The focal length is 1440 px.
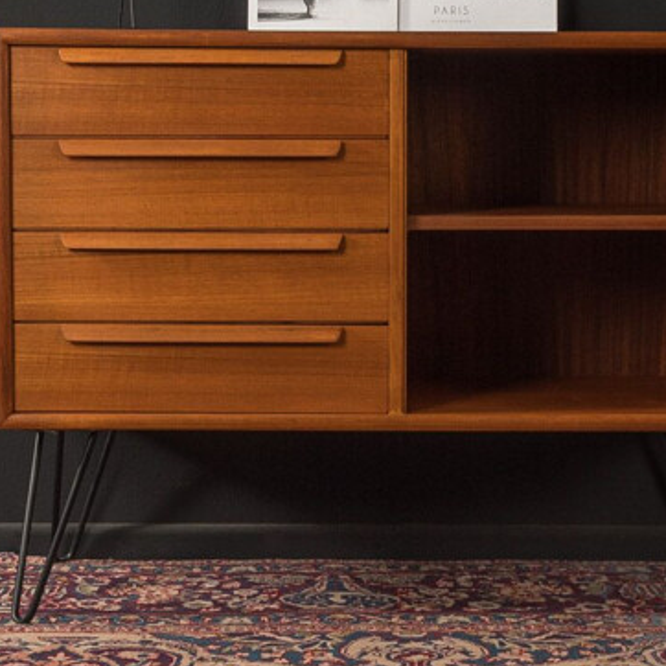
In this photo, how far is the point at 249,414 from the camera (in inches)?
103

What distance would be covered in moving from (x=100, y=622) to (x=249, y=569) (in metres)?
0.39

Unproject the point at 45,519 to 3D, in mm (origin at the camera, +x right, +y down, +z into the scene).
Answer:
(-610, 393, 3151)

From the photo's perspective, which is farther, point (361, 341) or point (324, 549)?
point (324, 549)

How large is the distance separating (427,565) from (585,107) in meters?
1.01

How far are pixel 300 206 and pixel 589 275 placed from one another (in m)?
0.76

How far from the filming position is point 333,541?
3114 mm

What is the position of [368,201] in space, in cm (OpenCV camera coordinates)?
(6, -23, 255)

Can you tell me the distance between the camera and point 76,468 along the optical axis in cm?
314

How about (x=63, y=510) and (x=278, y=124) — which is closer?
(x=278, y=124)

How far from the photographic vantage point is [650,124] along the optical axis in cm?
294

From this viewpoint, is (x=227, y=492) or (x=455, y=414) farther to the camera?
(x=227, y=492)

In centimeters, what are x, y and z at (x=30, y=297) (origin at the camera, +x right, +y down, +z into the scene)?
(-54, -7, 259)

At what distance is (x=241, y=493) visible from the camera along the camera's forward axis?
313 cm

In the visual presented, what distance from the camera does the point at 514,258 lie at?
119 inches

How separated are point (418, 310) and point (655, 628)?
794mm

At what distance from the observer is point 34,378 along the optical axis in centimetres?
262

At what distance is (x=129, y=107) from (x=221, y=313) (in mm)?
401

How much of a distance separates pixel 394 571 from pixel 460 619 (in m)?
0.31

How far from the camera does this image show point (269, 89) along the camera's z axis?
253 cm

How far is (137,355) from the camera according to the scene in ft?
8.55
